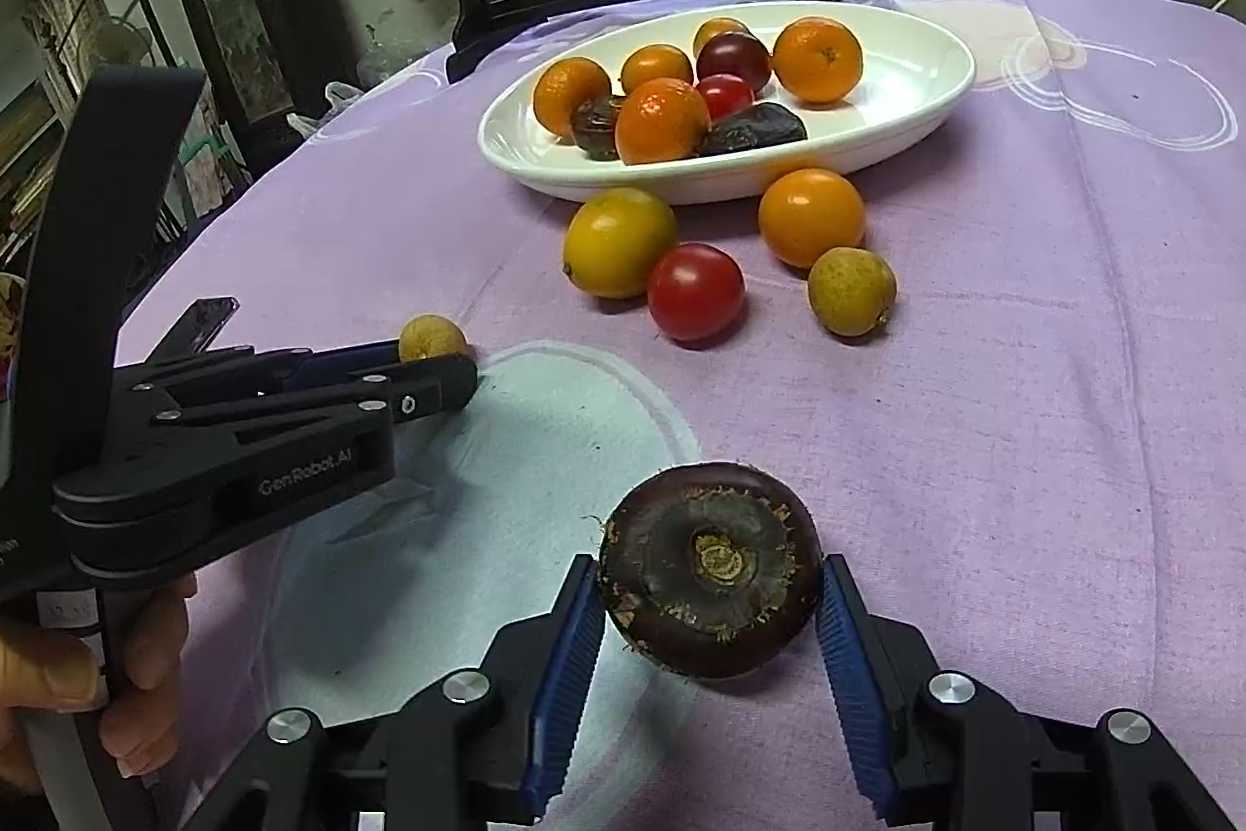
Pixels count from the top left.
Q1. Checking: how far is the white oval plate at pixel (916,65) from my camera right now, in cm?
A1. 28.5cm.

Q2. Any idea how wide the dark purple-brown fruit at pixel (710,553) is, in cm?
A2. 4.1cm.

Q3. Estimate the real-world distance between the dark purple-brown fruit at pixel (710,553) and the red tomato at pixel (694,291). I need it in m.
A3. 0.097m.

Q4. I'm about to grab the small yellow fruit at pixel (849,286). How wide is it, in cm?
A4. 2.7cm.

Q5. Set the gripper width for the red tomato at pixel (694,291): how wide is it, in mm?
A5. 31mm.

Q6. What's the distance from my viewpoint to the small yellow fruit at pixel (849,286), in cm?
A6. 17.4cm.

